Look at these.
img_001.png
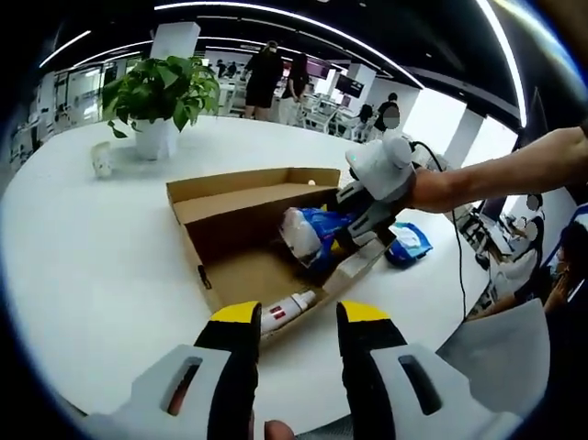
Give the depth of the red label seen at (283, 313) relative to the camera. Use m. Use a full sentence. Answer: The camera depth at the red label seen at (283, 313) is 0.213 meters.
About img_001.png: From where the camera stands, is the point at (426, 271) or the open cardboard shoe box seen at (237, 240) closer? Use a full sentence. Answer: Between the point at (426, 271) and the open cardboard shoe box seen at (237, 240), the one that comes first in depth is the open cardboard shoe box seen at (237, 240).
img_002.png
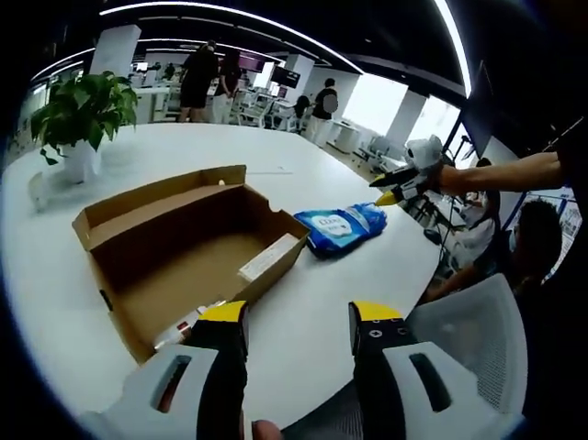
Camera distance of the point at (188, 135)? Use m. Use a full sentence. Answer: The camera is separated from the point at (188, 135) by 0.683 meters.
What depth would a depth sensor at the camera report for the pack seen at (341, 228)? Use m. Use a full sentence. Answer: The pack seen at (341, 228) sits 0.433 meters from the camera.
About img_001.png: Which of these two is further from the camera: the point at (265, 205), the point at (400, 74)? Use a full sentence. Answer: Of the point at (265, 205) and the point at (400, 74), the one farther from the camera is the point at (400, 74).
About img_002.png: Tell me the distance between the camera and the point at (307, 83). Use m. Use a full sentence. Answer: From where the picture was taken, the point at (307, 83) is about 5.739 meters away.
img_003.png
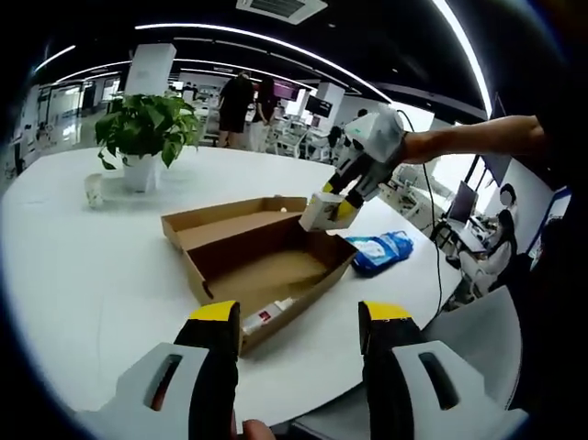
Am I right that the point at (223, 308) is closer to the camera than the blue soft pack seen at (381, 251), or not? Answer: yes
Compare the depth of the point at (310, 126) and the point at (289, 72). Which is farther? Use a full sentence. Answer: Seen from the camera, of the point at (310, 126) and the point at (289, 72) the further one is the point at (289, 72).
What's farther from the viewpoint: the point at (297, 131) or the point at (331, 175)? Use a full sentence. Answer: Depth comparison of the point at (297, 131) and the point at (331, 175): the farther is the point at (297, 131).
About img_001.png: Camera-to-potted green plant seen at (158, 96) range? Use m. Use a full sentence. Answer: Along the camera's viewing axis, the potted green plant seen at (158, 96) is 0.282 meters out.
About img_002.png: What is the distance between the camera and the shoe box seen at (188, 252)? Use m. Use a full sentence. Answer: In camera coordinates, the shoe box seen at (188, 252) has a depth of 0.280 meters.
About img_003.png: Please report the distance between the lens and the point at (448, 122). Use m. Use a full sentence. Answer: The point at (448, 122) is at a depth of 3.521 meters.
